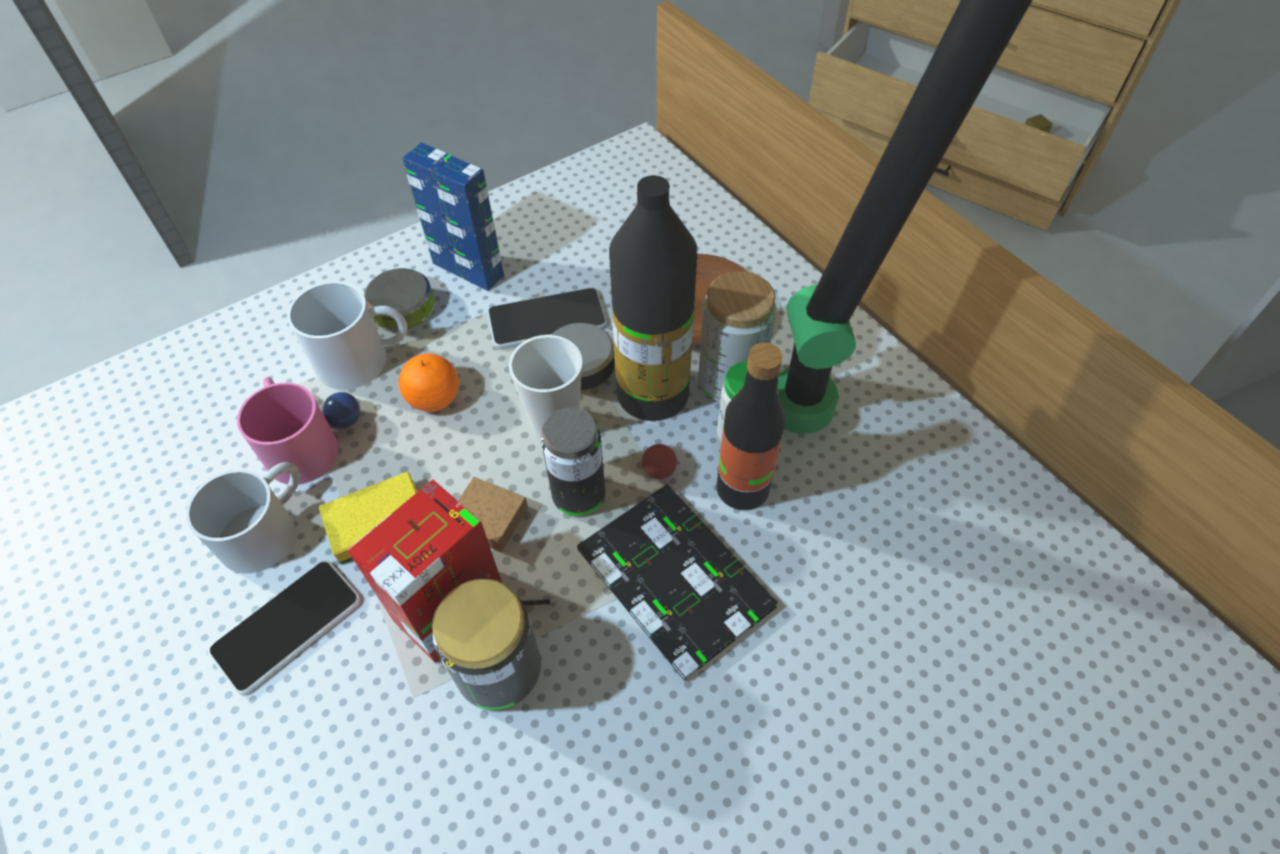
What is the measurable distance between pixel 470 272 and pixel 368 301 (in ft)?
0.445

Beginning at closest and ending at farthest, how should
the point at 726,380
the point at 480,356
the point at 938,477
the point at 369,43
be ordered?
the point at 726,380 → the point at 938,477 → the point at 480,356 → the point at 369,43

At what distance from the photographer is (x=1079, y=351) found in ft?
2.880

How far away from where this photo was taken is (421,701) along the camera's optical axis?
82.2 cm

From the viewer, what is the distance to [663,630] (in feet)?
2.781

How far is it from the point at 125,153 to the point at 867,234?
1.813 metres

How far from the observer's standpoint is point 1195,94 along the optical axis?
2534 millimetres

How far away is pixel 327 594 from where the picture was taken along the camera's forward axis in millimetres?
877

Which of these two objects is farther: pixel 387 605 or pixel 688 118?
pixel 688 118

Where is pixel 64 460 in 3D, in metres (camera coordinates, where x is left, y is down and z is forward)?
(0.666, 0.039, 0.985)

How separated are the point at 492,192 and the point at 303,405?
1.485 ft

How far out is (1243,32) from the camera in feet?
8.918

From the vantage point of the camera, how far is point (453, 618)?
2.417 ft

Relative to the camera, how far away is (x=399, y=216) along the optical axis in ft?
7.434

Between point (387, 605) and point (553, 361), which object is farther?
point (553, 361)

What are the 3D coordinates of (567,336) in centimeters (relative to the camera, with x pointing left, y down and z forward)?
(8.8, -11.0, 103.8)

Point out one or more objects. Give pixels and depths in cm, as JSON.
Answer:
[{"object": "mug", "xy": [348, 347], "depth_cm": 98.6}, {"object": "box", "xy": [423, 559], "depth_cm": 73.0}]

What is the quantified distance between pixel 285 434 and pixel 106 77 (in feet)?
7.647
